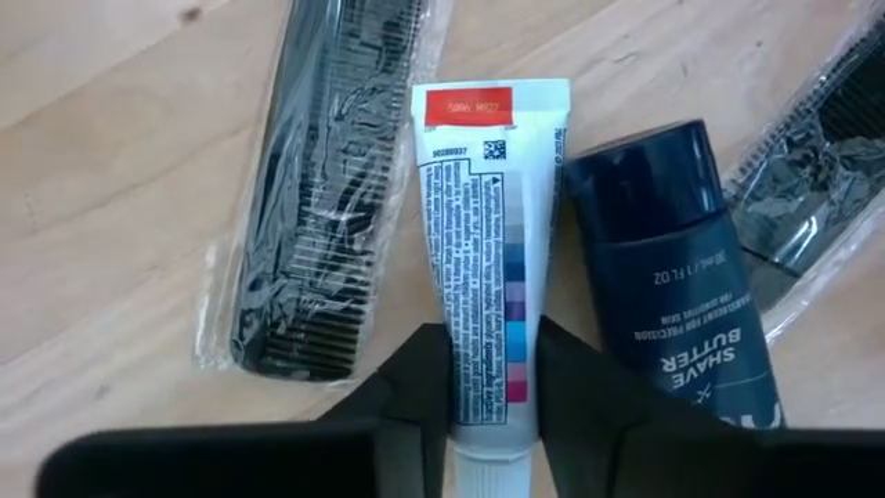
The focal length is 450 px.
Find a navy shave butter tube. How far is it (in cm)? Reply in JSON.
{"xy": [672, 249], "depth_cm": 8.2}
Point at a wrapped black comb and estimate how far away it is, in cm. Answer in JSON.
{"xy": [325, 181], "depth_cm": 10.0}
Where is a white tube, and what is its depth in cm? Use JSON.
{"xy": [477, 275], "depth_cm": 9.1}
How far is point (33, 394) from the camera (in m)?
0.100
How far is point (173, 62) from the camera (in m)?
0.099
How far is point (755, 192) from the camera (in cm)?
10.4
